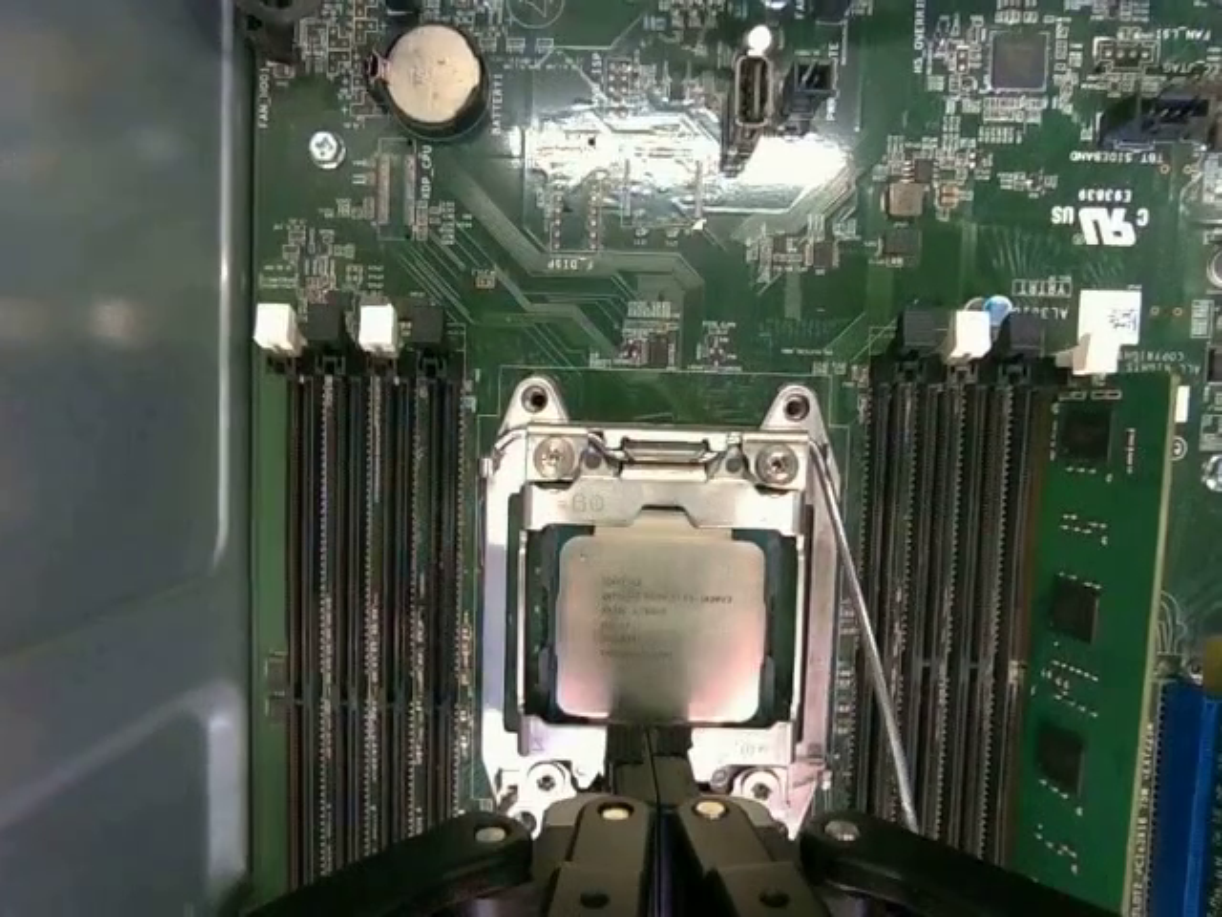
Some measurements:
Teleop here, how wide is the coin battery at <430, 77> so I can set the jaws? Best guess: 0.9 inches.
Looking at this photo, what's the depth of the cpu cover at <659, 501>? I'd estimate 6.2 inches.
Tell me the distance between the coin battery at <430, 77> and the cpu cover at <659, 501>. Roughly 3.9 inches in a straight line.
